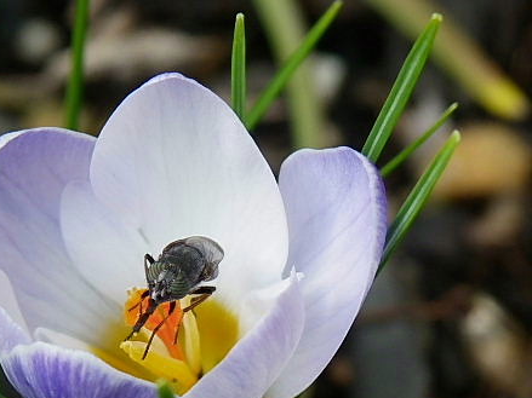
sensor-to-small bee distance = 16.4 centimeters
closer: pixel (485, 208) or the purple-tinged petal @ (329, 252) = the purple-tinged petal @ (329, 252)
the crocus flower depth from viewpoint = 17.4 centimeters
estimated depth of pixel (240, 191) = 17.0 centimeters
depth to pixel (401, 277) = 28.3 centimeters
